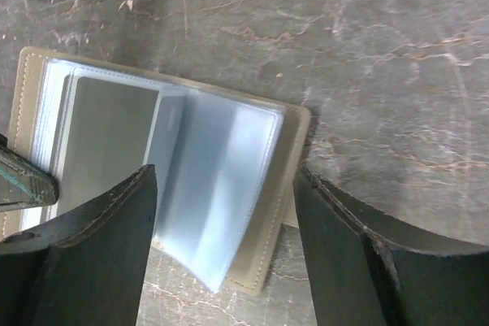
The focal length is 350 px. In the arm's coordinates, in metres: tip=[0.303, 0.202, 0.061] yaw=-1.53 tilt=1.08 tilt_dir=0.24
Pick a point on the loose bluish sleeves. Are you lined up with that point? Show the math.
Loose bluish sleeves: at (219, 171)
Spot straight below the gripper: (247, 174)
Gap right in the image ≈ -0.015 m
Gap up in the image ≈ 0.002 m
Image right, in the arm's axes = (cos(yaw), sin(yaw)) = (cos(-1.53), sin(-1.53)) = (0.041, -0.999)
Image up, in the arm's axes = (-sin(yaw), cos(yaw)) = (0.999, 0.041)
Move = gap right × image right + gap up × image up = -0.015 × (0.041, -0.999) + 0.002 × (0.999, 0.041) = (0.001, 0.015) m
New position = tip + move = (0.303, 0.202) + (0.001, 0.015) = (0.304, 0.217) m
Length of the move = √(0.001² + 0.015²) = 0.015 m
Lined up (within 0.02 m)? 0.015 < 0.02, so yes
